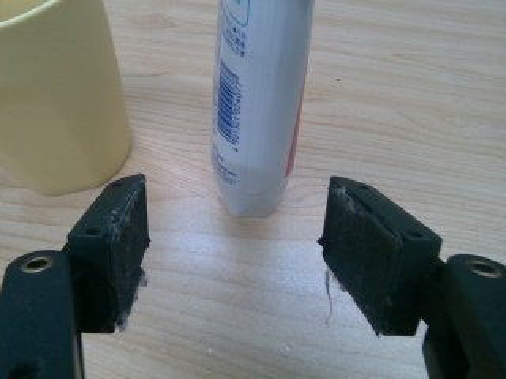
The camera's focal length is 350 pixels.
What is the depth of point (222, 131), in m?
0.136
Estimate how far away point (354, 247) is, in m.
0.088
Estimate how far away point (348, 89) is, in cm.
23.0
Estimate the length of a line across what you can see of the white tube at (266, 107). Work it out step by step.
True size ≈ 3.2 cm
Opposite edges: (214, 103), (299, 110)
Size in pixels = √((299 − 214)² + (110 − 103)²) = 85 px
